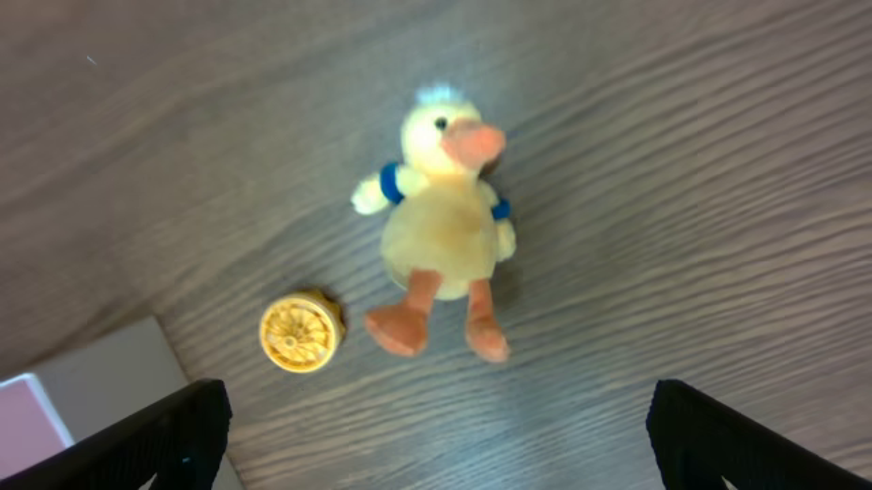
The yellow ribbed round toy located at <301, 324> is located 20.6 cm from the end effector's fingertips.
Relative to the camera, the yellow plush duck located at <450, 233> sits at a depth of 22.2 cm.
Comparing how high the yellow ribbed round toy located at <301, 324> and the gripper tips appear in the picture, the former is higher.
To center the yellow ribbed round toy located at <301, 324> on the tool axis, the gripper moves 8.4 cm to the left and 9.4 cm down.
